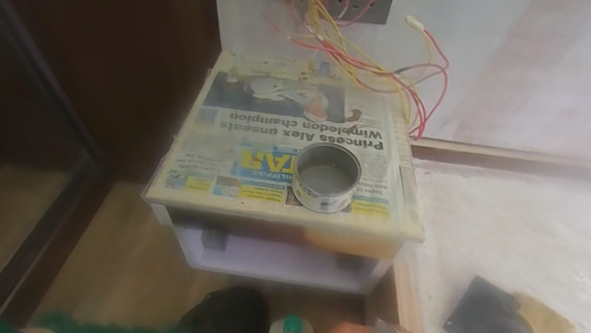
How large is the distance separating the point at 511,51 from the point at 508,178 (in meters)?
0.300

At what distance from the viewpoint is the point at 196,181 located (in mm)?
390

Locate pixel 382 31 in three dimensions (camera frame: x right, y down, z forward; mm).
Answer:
(149, -231, 540)

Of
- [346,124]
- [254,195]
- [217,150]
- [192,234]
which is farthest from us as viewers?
[192,234]

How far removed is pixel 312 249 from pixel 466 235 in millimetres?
302

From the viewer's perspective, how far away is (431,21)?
0.528 m

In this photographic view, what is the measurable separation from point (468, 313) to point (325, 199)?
0.328 m

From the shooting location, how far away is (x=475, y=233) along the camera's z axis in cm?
61.2

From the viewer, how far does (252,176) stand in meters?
0.403

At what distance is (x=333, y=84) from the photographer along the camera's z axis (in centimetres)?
55.4

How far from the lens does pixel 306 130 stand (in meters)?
0.469

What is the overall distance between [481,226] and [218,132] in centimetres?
54.1

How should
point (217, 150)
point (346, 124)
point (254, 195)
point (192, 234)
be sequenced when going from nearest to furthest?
point (254, 195) → point (217, 150) → point (346, 124) → point (192, 234)

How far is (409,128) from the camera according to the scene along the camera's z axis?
51.6cm

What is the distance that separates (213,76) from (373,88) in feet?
0.927

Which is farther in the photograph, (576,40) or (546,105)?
(546,105)

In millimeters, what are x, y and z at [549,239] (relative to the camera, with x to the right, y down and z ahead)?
(491, 141, 606)

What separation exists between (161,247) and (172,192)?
580mm

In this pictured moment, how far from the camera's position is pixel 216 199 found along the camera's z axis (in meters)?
0.376

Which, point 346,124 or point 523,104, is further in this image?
point 523,104

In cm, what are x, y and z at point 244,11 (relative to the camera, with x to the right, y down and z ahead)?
(-9.2, -27.3, 55.3)

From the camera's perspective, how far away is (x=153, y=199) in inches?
14.62

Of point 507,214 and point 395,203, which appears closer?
point 395,203
